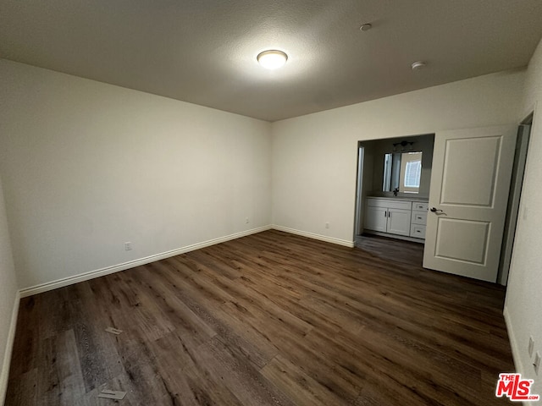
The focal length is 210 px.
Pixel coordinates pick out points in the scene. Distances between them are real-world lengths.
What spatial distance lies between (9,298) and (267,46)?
342 centimetres

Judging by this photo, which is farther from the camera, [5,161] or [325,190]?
[325,190]

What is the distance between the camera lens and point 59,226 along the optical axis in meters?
2.66

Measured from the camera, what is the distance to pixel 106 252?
3.03m

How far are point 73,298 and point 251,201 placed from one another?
334 centimetres

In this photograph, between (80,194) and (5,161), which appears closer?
(5,161)

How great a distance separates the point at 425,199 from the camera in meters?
4.45

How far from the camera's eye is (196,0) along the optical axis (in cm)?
151

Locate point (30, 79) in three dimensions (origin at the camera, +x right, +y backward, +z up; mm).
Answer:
(-2696, -2391, 1379)

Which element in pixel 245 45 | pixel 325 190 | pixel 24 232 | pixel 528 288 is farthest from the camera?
pixel 325 190

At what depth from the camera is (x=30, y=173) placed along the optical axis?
96.2 inches

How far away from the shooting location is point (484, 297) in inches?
98.0

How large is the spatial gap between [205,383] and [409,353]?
1.58 m

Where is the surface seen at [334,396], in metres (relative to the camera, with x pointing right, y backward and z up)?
(0.41, -1.39, -1.26)

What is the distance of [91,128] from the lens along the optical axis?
9.18 ft

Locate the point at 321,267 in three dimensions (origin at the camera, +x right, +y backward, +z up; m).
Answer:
(0.77, -3.29, -1.00)

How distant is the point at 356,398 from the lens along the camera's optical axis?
1.37 metres

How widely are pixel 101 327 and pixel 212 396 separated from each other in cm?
137

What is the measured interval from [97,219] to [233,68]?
268cm

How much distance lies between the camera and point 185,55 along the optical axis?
2225 millimetres

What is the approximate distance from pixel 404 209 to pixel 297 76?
3.60 meters

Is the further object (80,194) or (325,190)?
(325,190)

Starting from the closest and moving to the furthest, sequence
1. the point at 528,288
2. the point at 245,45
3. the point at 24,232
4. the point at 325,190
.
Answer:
the point at 528,288 → the point at 245,45 → the point at 24,232 → the point at 325,190
